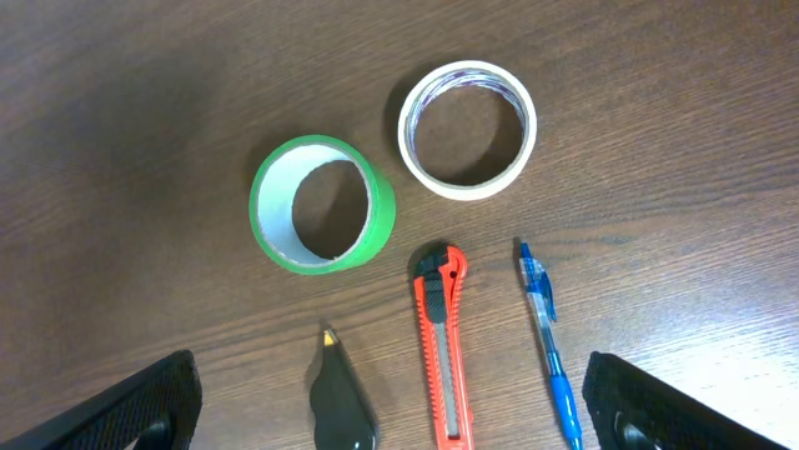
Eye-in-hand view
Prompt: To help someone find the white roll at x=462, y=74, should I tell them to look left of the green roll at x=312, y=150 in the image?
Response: no

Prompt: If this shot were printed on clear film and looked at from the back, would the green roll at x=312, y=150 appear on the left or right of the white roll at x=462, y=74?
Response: right

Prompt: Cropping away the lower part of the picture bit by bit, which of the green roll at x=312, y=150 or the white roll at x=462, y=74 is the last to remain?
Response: the white roll

